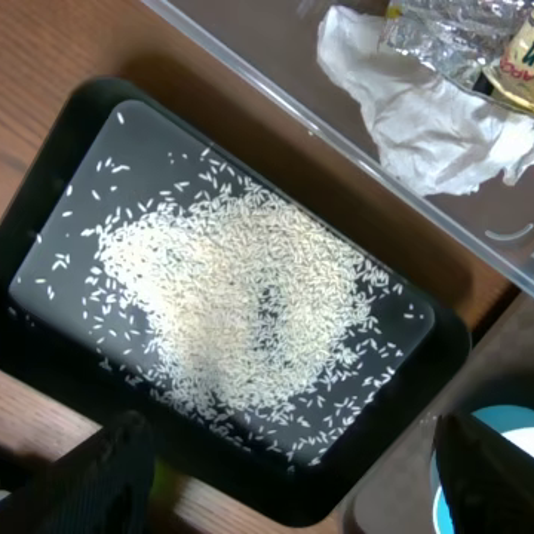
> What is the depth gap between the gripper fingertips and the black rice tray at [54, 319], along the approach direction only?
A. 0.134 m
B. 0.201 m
B
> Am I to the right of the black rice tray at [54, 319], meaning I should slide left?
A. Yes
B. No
A
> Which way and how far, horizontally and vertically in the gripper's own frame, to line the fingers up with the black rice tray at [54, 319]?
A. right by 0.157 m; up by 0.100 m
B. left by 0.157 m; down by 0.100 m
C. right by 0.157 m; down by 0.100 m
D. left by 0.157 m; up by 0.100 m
B
